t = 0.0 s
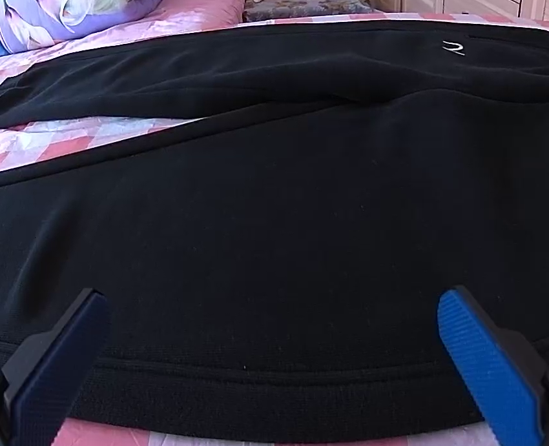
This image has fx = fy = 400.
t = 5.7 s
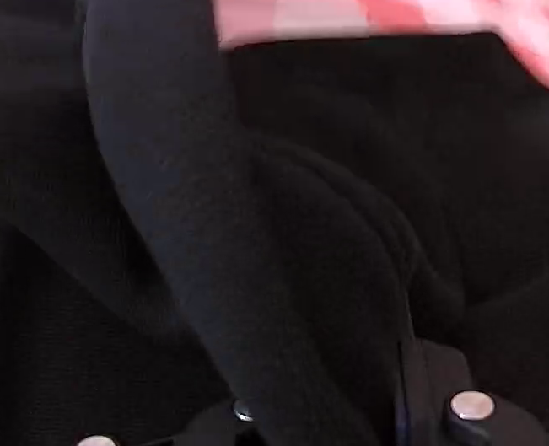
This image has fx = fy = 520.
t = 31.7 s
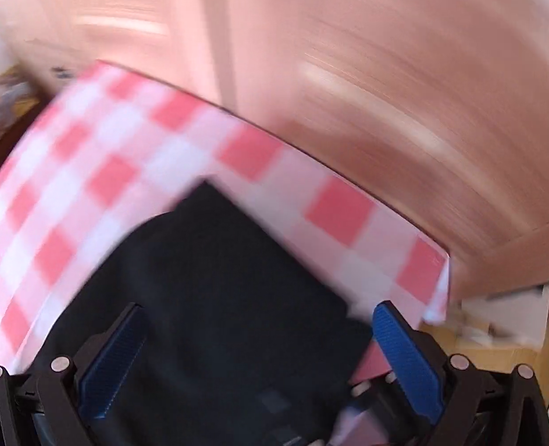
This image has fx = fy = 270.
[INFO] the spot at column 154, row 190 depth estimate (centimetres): 25.5
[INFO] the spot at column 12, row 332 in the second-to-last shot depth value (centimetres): 13.7
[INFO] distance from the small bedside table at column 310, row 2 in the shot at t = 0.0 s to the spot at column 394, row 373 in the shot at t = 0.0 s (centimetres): 153.7
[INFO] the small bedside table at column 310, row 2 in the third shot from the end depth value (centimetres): 138.1
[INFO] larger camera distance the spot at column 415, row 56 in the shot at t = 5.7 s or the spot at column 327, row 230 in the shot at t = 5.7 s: spot at column 415, row 56 in the shot at t = 5.7 s
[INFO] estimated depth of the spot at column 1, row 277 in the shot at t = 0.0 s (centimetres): 20.6
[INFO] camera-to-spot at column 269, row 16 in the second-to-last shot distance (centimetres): 27.0
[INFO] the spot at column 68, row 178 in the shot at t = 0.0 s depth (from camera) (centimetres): 26.8
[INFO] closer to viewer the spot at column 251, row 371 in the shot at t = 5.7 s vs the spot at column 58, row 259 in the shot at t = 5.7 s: spot at column 251, row 371 in the shot at t = 5.7 s
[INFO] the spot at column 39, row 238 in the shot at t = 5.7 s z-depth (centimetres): 15.0
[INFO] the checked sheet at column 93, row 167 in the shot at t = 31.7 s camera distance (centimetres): 26.3
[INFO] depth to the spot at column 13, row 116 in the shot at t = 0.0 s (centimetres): 38.0
